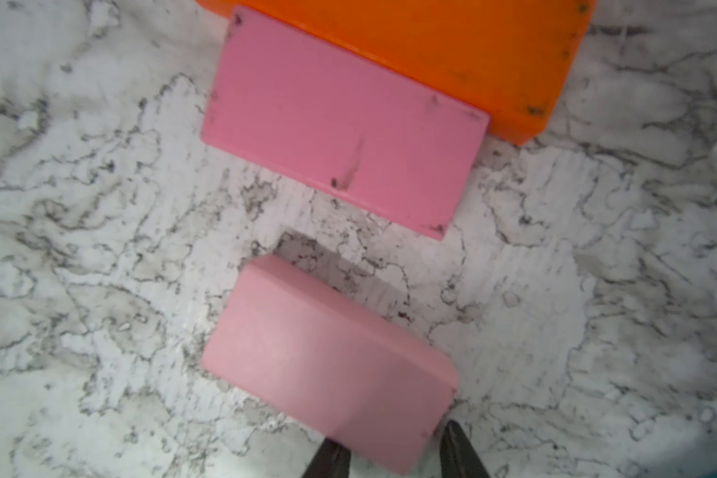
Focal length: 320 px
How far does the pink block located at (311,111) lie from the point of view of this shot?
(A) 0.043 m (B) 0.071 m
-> (B) 0.071 m
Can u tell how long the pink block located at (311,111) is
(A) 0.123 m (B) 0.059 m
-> (B) 0.059 m
